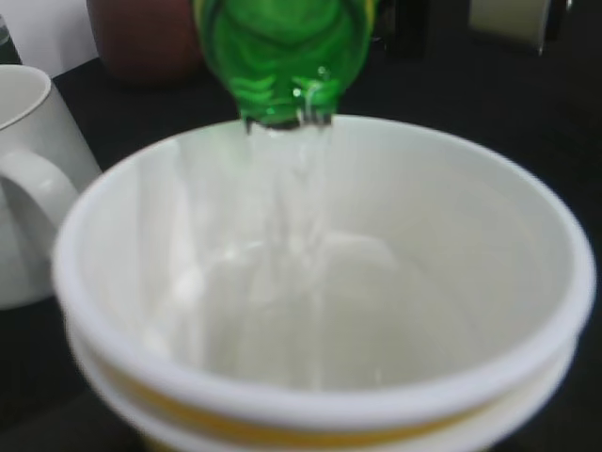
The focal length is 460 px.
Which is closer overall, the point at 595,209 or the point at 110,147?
the point at 595,209

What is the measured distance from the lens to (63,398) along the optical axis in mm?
178

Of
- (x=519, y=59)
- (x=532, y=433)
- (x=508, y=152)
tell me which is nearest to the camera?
(x=532, y=433)

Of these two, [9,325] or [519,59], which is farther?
[519,59]

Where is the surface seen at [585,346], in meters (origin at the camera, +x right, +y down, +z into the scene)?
(0.113, 0.054, 0.185)

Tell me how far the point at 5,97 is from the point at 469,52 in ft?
1.121

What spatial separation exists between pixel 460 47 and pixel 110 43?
292 millimetres

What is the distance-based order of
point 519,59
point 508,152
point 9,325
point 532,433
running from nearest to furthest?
point 532,433
point 9,325
point 508,152
point 519,59

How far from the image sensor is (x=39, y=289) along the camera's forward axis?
0.212 m

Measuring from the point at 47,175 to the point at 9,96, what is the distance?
60mm

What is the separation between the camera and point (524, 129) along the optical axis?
302 millimetres

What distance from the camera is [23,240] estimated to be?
7.61 inches

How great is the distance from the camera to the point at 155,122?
337mm

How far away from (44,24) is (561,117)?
42.2 cm

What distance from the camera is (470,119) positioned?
316 millimetres

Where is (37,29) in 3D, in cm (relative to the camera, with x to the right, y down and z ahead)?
(-22.9, -15.7, 40.6)

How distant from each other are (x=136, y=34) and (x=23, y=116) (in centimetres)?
22.5

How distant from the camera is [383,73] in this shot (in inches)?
14.73

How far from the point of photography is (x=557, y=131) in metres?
0.298

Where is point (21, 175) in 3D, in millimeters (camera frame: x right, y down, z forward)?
(-102, -13, 170)

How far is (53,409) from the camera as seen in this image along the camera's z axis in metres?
0.175

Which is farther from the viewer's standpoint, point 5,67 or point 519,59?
point 519,59

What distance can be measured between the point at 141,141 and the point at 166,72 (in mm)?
93
